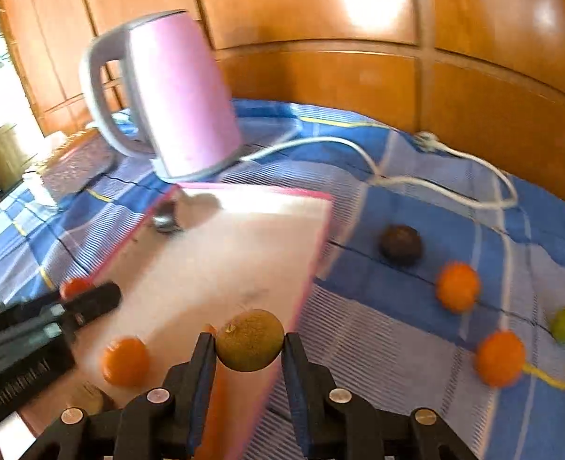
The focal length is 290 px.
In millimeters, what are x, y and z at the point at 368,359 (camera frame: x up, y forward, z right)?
(-88, 181, 62)

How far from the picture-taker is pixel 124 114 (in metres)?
0.67

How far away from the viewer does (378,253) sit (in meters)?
0.26

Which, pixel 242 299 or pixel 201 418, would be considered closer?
pixel 201 418

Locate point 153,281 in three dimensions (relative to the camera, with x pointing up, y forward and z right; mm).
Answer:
(-47, 247, -119)

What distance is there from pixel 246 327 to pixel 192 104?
316 mm

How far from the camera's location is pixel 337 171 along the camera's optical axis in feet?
1.06

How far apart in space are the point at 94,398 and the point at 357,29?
1.736 feet

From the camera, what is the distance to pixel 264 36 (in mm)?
422

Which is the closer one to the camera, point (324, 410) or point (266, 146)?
point (324, 410)

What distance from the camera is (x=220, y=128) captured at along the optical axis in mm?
370

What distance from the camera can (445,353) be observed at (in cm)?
17.6

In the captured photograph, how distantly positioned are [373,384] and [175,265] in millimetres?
203

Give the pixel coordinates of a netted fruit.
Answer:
(249, 344)

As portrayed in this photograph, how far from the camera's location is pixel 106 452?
0.05 m

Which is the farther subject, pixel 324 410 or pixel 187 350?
pixel 187 350

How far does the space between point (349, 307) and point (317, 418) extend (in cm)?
15.5

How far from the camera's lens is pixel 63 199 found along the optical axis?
420 millimetres
